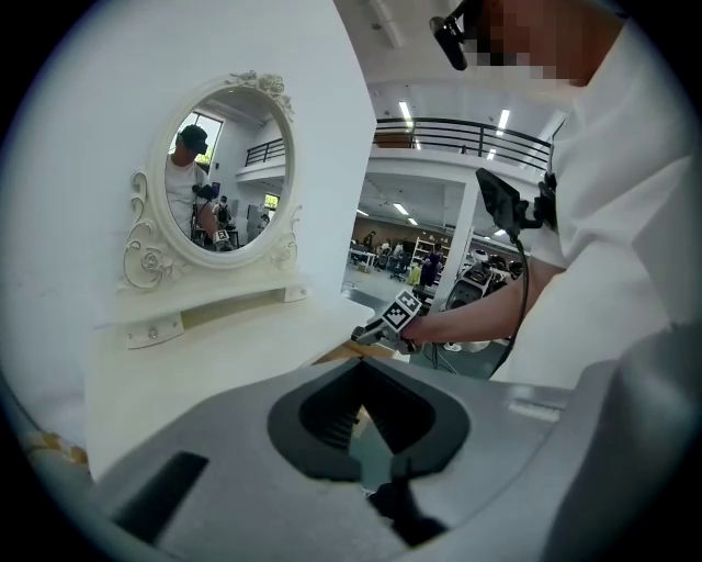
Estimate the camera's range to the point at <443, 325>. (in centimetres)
Approximately 35.1cm.

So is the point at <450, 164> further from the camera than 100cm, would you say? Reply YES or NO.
YES.

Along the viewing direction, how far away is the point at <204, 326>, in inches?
It's roughly 15.6in from the lens.

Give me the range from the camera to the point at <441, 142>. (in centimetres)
The camera is 266.5cm from the point at <441, 142>.

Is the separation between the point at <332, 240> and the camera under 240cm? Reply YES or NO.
YES.

